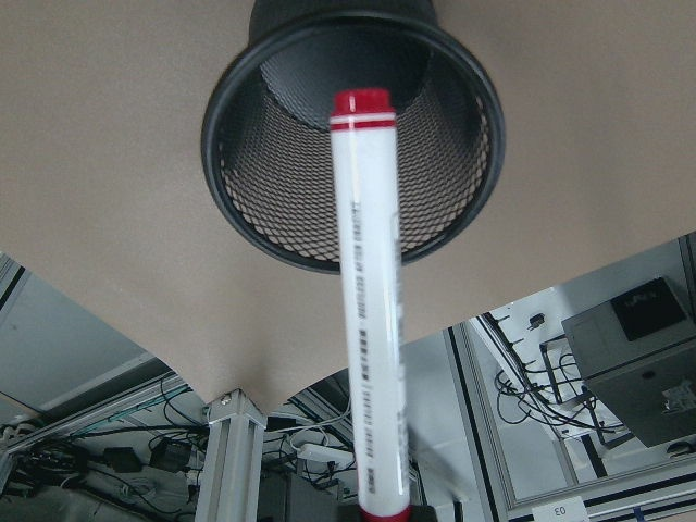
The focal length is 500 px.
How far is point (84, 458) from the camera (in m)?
1.970
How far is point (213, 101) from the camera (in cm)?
14.1
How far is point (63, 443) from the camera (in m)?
1.890
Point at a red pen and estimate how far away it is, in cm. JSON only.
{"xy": [371, 293], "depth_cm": 10.9}
